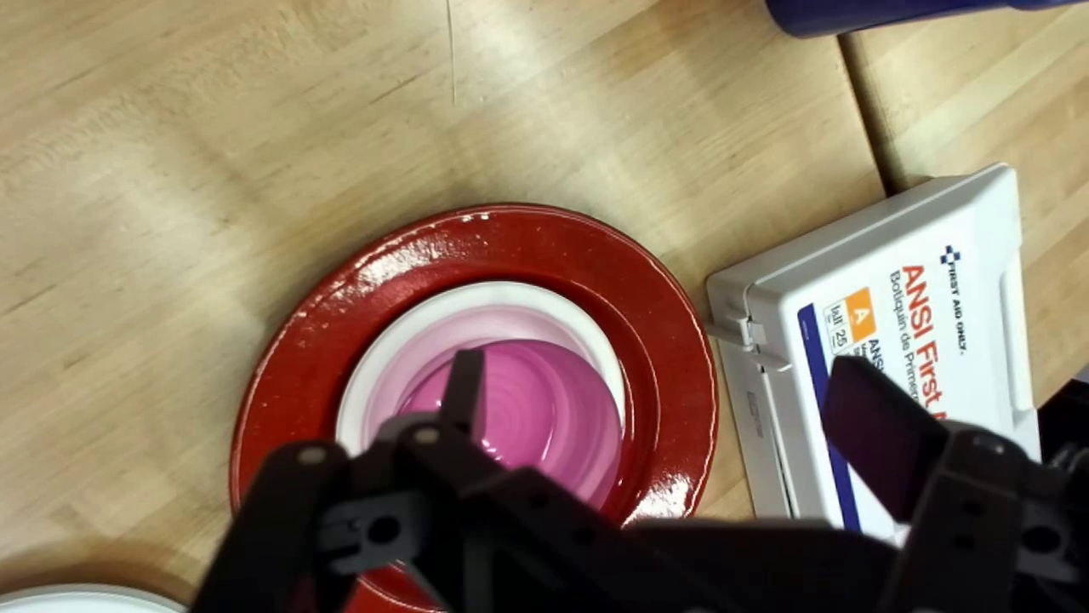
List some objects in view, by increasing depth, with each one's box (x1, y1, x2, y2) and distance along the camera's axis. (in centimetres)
white plate: [336, 282, 625, 455]; 32.8 cm
pink bowl: [397, 341, 621, 508]; 33.8 cm
white first aid kit: [707, 165, 1040, 541]; 34.4 cm
red plate: [230, 204, 717, 613]; 34.5 cm

